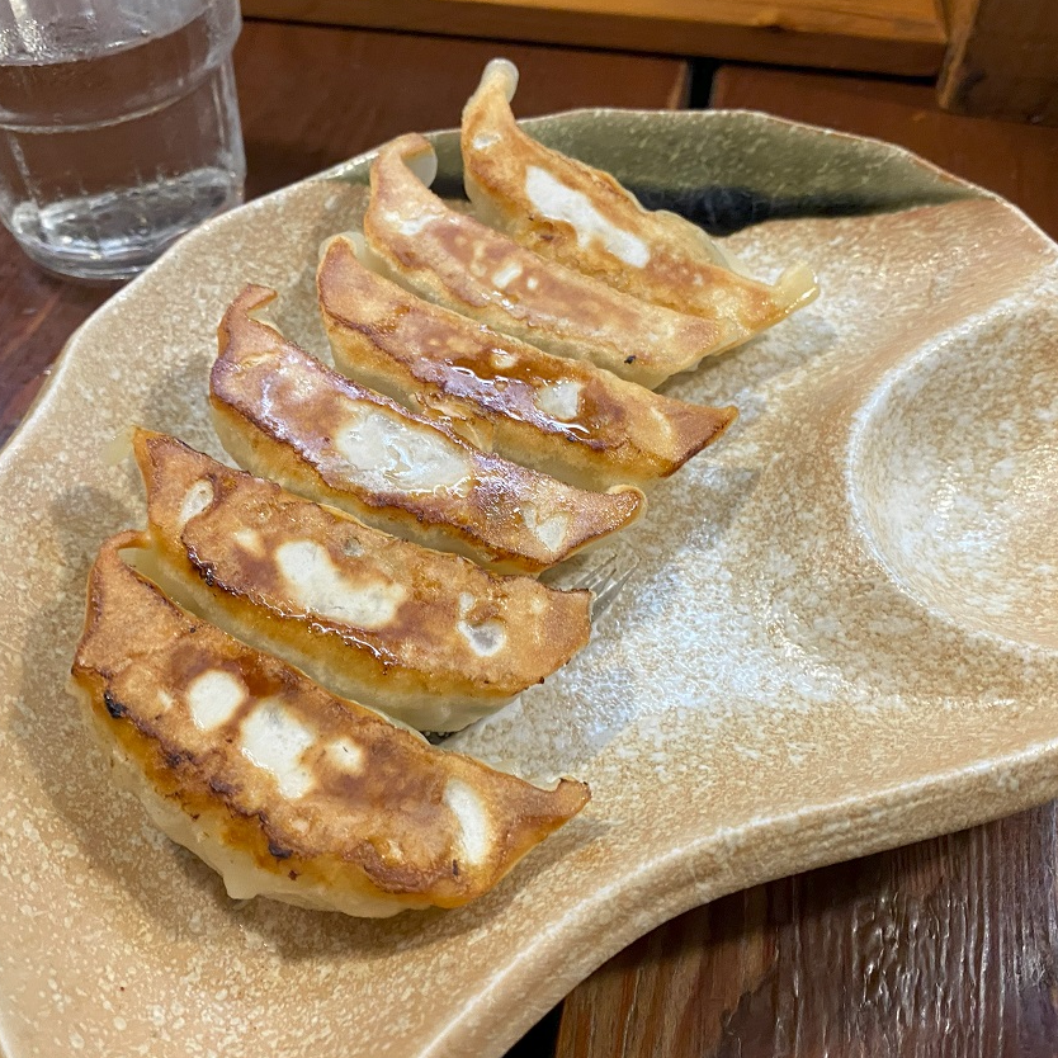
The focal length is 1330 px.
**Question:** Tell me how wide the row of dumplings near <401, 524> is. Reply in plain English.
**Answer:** Just about 8.4 centimeters.

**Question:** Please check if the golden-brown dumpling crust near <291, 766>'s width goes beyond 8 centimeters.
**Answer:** no

